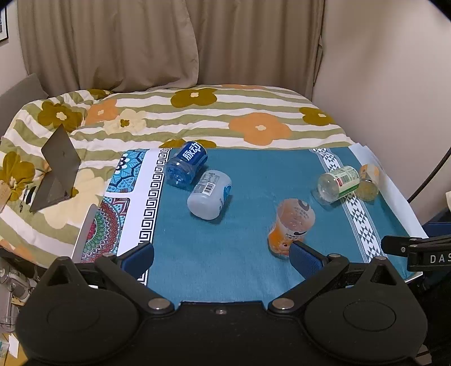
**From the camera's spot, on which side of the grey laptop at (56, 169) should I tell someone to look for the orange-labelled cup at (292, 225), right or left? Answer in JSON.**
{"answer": "right"}

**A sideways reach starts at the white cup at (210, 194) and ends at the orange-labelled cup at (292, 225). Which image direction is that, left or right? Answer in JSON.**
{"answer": "right"}

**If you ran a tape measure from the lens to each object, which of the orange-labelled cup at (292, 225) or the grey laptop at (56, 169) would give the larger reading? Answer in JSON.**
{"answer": "the grey laptop"}

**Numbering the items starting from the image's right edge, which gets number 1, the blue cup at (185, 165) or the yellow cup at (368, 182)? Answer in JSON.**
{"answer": "the yellow cup"}

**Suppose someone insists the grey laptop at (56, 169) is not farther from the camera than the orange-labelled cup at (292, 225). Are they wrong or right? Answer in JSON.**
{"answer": "wrong"}

